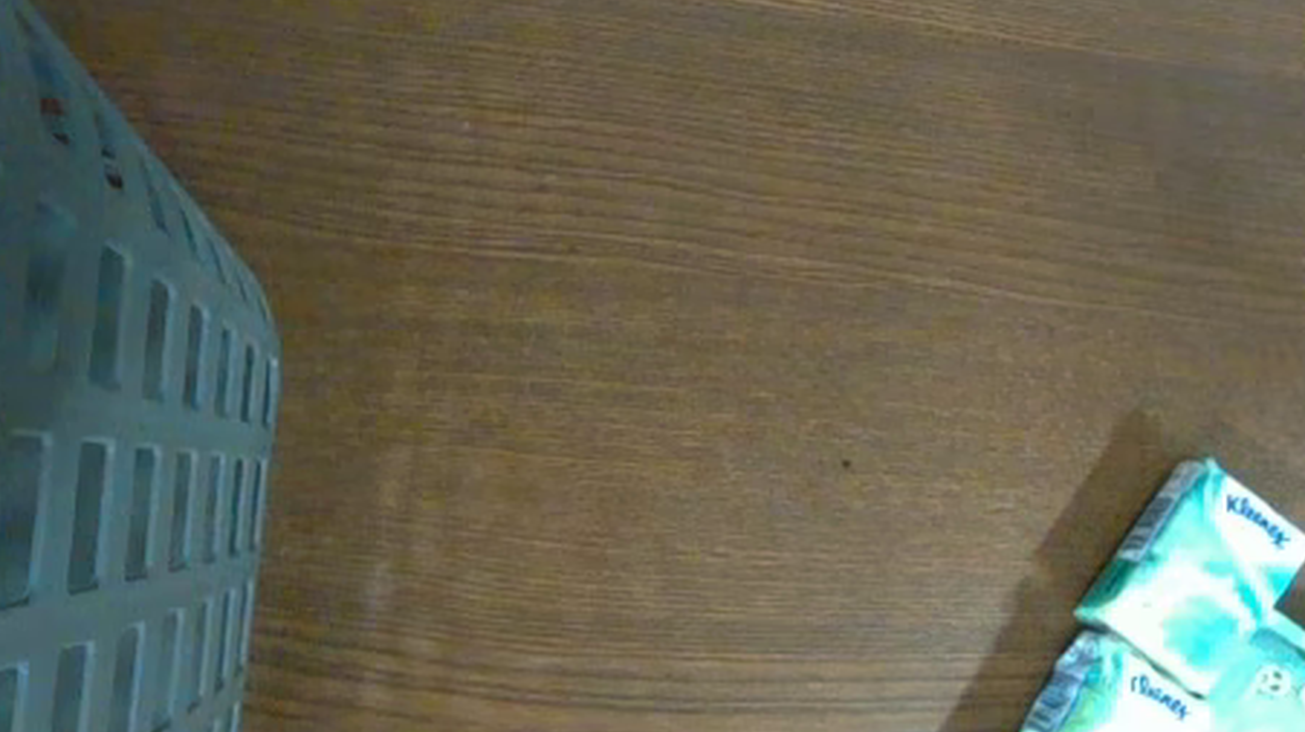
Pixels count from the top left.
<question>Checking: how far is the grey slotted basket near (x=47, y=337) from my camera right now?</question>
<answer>14.8 cm.</answer>
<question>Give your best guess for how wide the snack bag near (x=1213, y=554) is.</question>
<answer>5.5 cm.</answer>
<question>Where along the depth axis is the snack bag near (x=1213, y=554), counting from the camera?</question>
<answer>34.4 cm.</answer>
